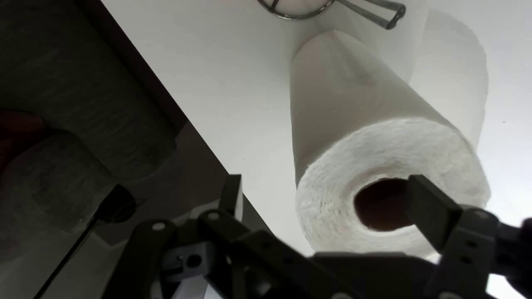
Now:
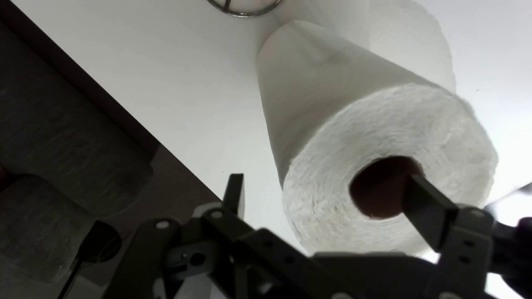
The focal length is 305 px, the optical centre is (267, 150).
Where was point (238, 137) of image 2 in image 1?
[263, 130]
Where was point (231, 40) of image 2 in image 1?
[272, 39]
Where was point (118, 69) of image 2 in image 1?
[164, 50]
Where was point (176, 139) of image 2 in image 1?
[205, 123]
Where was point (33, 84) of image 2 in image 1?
[82, 48]
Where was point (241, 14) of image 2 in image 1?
[285, 16]
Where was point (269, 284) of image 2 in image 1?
on the gripper
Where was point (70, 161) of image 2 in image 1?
[104, 125]
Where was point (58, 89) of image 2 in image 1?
[103, 55]
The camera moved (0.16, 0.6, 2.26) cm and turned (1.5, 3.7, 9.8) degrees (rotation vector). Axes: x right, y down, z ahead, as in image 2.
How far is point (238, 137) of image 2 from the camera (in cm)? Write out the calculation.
Match in image 1: (263, 130)
Lens distortion: small
Without the rotation = (263, 130) rotated by (-1.5, -3.7, -9.8) degrees = (241, 141)
Shift in y = 141 - 137 = 4 px, too small to triangulate
Depth by eye ~ 46.6 cm
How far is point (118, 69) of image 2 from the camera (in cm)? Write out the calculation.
Match in image 1: (164, 50)
Lens distortion: small
Without the rotation = (164, 50) rotated by (-1.5, -3.7, -9.8) degrees = (127, 77)
Shift in x = 127 - 118 = 9 px, too small to triangulate
Depth by eye ~ 40.1 cm
